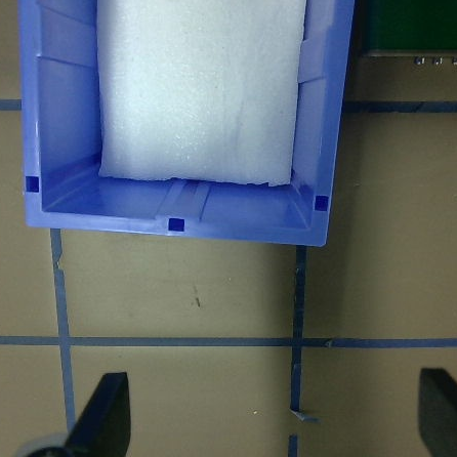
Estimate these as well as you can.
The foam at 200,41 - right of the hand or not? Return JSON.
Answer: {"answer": false}
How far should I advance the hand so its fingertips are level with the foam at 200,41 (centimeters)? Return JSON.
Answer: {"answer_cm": 23.9}
